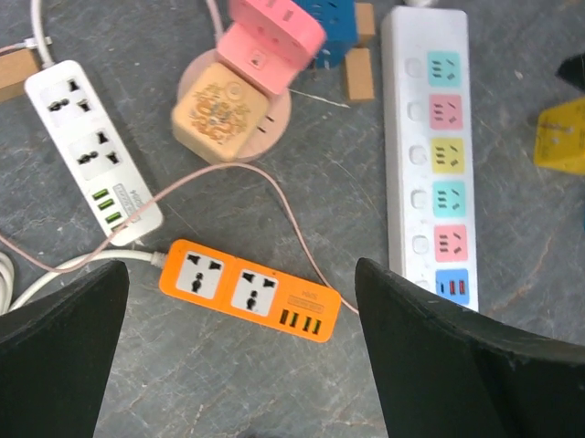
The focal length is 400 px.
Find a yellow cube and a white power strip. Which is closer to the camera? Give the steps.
Yellow cube: at (220, 109), depth ≈ 28.5 cm
White power strip: at (59, 88), depth ≈ 32.4 cm
Comparison: 28.5 < 32.4
Answer: yellow cube
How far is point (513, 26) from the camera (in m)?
0.426
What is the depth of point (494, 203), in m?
0.414
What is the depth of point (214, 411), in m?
0.364
